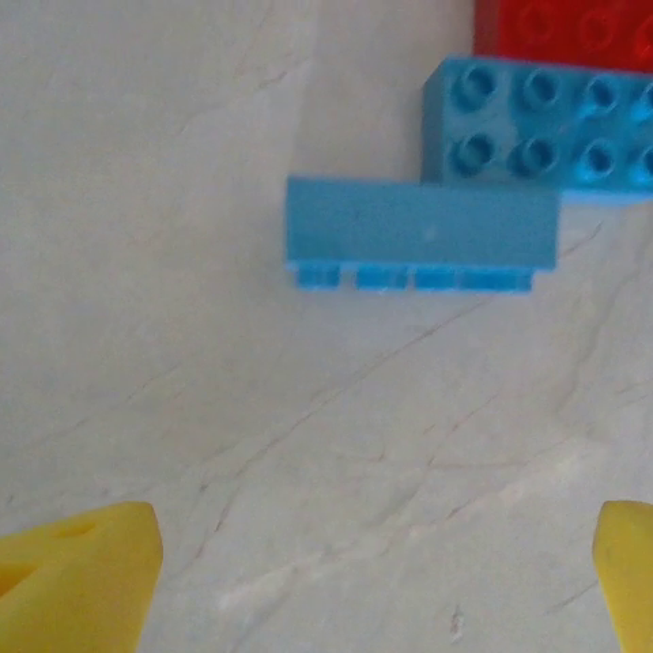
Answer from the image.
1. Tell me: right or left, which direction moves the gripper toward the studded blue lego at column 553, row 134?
right
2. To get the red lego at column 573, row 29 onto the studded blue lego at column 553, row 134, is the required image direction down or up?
down
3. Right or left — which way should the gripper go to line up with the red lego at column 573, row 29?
right
